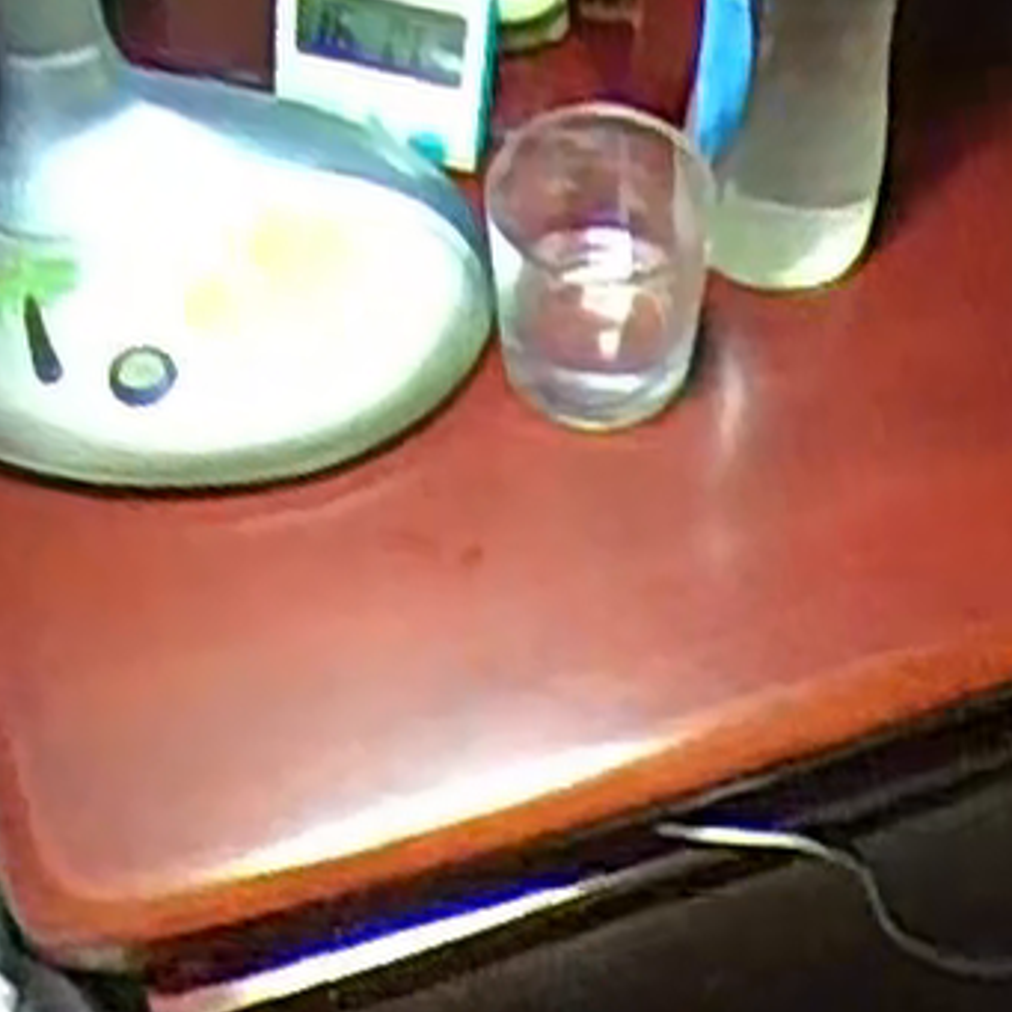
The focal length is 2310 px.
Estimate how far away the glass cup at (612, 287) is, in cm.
78.4
